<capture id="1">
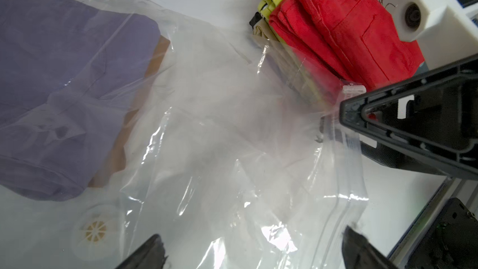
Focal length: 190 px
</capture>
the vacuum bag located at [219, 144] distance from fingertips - 9 inches
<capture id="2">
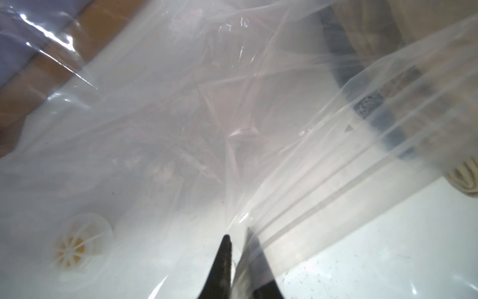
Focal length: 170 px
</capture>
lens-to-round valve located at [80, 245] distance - 6 inches
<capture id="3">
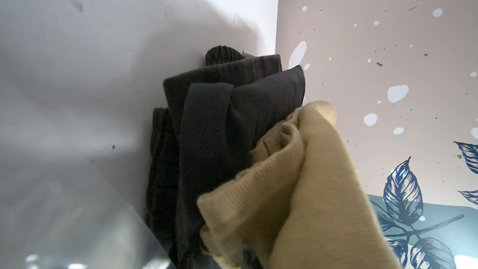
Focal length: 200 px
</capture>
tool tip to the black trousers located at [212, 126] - 2 inches
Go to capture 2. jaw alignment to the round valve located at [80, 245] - left by 6 inches; down by 2 inches
